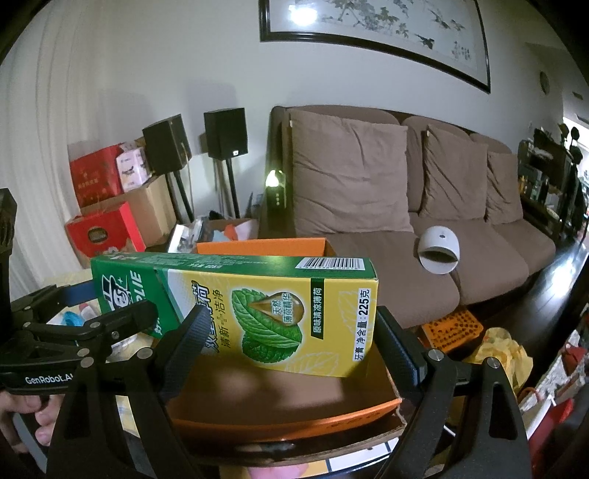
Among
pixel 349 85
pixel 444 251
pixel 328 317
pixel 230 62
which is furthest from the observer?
pixel 349 85

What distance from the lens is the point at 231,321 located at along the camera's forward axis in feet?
0.368

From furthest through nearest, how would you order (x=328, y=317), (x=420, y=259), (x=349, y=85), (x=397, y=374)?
1. (x=349, y=85)
2. (x=420, y=259)
3. (x=328, y=317)
4. (x=397, y=374)

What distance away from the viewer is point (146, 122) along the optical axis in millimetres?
890

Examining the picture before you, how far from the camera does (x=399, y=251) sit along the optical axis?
2.546ft

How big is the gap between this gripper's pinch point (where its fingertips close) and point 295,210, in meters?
0.757

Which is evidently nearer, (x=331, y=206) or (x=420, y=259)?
(x=420, y=259)

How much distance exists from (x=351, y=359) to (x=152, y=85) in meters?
1.329

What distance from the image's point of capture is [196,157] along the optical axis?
1056 mm

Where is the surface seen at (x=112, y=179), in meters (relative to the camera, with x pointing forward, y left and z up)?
(0.665, 0.699, 0.253)

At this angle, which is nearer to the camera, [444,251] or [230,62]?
[444,251]

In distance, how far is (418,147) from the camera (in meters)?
0.922

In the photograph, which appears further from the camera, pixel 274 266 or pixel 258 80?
pixel 258 80

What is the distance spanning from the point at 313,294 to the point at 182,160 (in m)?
0.908

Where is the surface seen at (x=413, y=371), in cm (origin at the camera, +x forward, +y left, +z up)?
(6.4, -4.6, -4.7)

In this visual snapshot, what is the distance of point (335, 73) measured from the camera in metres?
0.894

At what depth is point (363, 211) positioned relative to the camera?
86.2 cm

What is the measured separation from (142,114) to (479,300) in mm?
1783

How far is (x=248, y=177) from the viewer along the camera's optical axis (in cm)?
115.9

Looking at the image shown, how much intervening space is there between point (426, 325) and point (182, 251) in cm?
98.8

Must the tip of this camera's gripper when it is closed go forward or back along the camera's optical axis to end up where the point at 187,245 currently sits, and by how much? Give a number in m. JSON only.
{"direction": "forward", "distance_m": 0.635}

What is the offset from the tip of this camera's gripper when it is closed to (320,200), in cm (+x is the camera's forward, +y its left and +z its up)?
(71.7, -11.7, 20.3)

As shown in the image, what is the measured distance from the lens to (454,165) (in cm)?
89.2

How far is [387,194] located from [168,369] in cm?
97.2

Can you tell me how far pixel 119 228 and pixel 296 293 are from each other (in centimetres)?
87.1

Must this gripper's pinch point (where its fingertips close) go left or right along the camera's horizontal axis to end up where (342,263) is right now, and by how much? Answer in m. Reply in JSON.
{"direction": "right", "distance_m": 0.026}

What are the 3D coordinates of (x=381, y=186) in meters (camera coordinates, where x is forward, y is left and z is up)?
(0.875, -0.387, 0.241)
